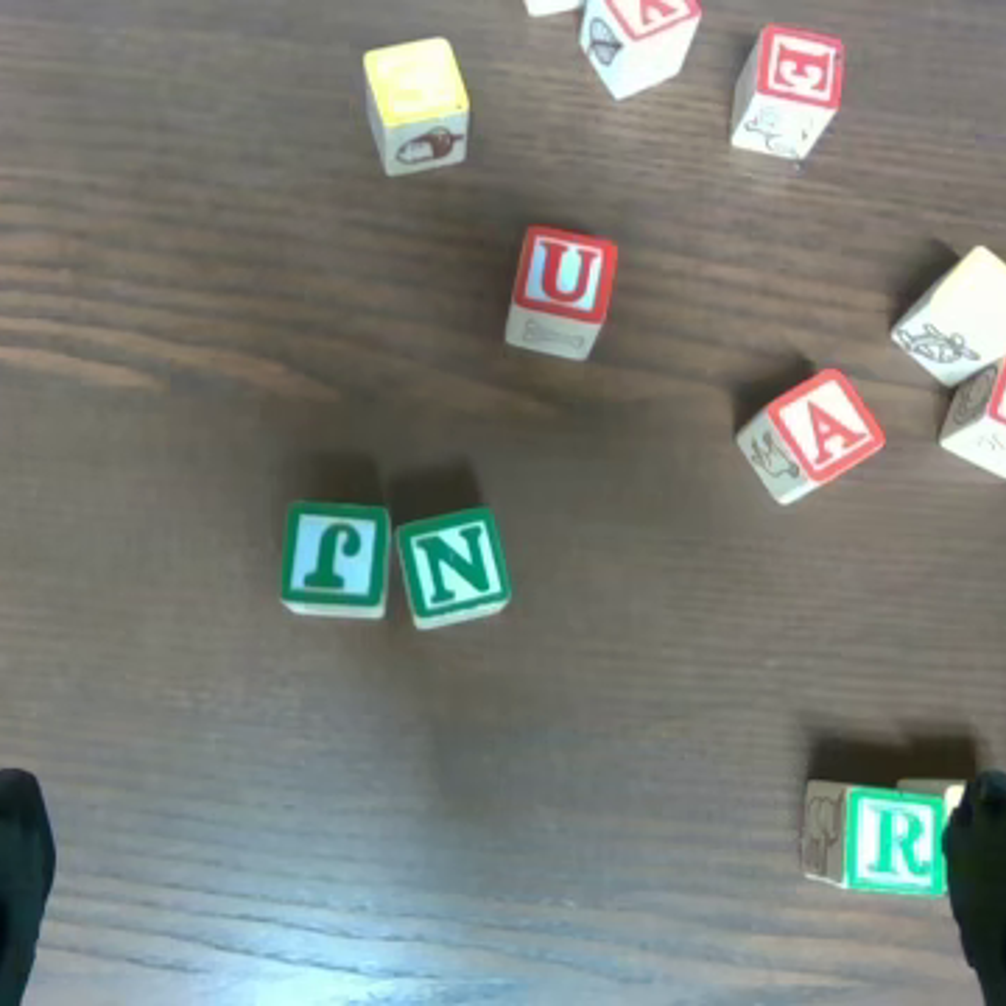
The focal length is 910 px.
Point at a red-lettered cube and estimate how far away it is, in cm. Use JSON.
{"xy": [808, 437], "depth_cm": 28.5}
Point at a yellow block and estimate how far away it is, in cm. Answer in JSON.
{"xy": [412, 71], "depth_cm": 30.4}
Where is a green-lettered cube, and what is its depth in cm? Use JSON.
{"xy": [336, 535], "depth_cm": 26.8}
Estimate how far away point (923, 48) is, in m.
0.36
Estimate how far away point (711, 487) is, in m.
0.31
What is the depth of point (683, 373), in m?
0.32
